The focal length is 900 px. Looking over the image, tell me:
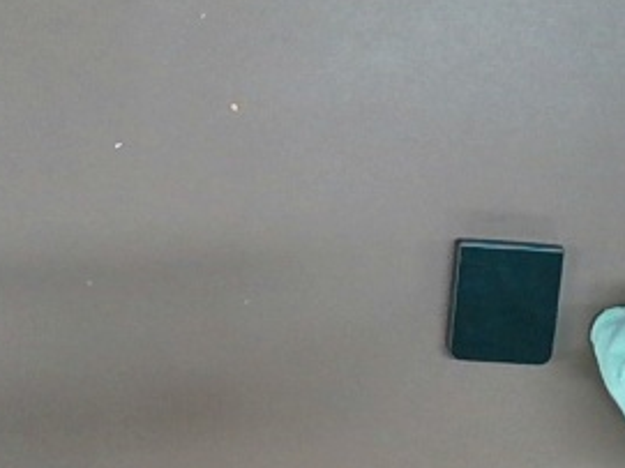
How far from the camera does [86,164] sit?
2.018 ft

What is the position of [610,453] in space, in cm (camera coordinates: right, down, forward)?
(21.4, 15.8, 63.1)

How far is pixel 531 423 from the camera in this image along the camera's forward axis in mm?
630

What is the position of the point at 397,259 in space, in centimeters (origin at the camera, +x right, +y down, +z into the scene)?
(5.9, 1.8, 61.9)

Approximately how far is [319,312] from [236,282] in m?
0.062

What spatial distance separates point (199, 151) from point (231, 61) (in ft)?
0.208

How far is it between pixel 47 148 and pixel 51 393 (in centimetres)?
17.4

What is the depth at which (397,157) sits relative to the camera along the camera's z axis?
611 millimetres

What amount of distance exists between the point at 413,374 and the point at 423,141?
0.162 meters

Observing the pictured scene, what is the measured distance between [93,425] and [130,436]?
0.092 ft

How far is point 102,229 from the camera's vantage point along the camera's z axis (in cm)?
62.0

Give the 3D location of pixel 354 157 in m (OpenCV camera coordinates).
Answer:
(0.028, -0.050, 0.612)

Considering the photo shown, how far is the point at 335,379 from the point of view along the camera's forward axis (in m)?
0.629

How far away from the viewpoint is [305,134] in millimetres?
610

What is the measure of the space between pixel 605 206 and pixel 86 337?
0.372 m

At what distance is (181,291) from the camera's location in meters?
0.624

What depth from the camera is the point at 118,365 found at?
63.1cm

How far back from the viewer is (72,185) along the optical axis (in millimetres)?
617
